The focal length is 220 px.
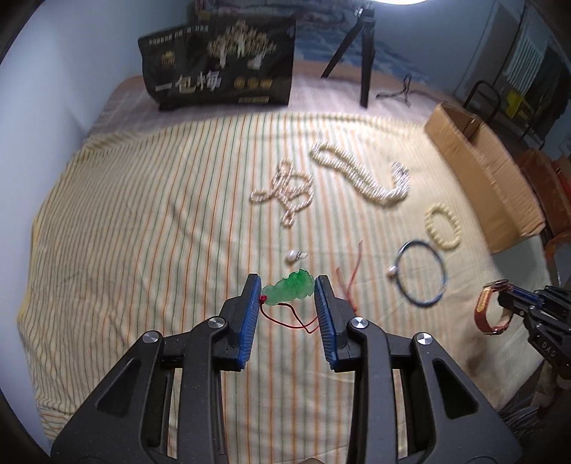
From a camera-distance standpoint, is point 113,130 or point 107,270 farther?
point 113,130

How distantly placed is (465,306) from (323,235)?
192 millimetres

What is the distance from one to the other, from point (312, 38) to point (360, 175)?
0.79 m

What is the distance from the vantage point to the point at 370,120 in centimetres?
30.0

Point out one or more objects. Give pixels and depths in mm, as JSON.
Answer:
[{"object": "translucent green jade-like pendant", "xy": [291, 291], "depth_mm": 121}]

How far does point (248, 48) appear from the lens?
0.757 ft

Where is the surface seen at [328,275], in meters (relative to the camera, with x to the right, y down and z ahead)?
(0.037, 0.044, 0.189)

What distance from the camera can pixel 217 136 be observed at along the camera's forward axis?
262 mm

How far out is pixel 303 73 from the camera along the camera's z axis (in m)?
0.39

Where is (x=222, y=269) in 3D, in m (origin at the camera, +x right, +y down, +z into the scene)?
(-0.055, 0.039, 0.184)

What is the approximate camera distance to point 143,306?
0.16m

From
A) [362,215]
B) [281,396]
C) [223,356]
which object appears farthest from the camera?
[362,215]

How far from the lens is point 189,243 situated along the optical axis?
0.631 feet

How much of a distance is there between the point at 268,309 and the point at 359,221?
0.410 feet

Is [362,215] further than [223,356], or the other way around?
[362,215]

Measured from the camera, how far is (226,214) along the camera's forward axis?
21.0cm

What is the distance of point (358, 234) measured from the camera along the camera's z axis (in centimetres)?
21.0

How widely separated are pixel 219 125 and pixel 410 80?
62.7 cm
